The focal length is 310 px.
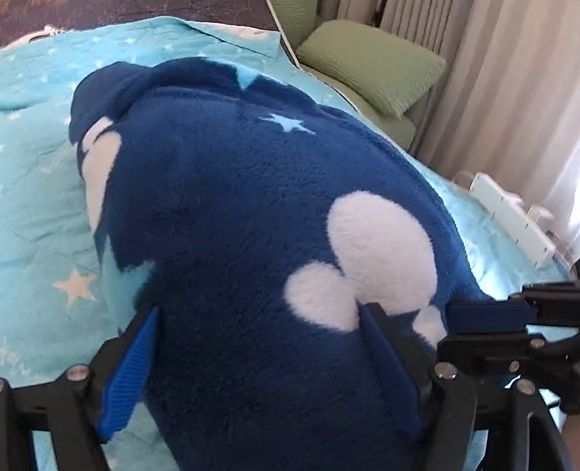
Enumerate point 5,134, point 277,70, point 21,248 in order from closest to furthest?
point 21,248
point 5,134
point 277,70

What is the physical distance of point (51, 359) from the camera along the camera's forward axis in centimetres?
11.8

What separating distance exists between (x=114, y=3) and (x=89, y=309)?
968mm

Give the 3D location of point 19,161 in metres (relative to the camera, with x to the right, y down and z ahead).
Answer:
(-0.284, -0.079, 0.232)

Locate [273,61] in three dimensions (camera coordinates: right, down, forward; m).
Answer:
(-0.039, -0.536, 0.861)

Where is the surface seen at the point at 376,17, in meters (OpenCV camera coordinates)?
(0.383, -0.899, 1.035)

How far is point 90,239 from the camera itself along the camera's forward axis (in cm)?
18.2

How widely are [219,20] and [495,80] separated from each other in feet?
3.065

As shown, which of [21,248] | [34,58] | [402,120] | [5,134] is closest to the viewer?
[21,248]

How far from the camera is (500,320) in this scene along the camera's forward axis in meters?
0.138

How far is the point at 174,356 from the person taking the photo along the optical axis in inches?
4.05

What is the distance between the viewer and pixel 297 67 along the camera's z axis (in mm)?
930

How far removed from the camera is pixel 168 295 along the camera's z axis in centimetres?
11.3

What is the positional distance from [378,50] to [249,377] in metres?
1.099

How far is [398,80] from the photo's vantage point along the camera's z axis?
2.779ft

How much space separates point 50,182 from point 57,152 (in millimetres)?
65

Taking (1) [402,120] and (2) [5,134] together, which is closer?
(2) [5,134]

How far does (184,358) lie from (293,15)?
4.362 feet

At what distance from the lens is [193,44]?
0.729m

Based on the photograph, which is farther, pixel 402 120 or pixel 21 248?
pixel 402 120

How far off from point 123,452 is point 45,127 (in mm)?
386

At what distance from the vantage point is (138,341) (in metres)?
0.086

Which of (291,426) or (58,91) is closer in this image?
(291,426)
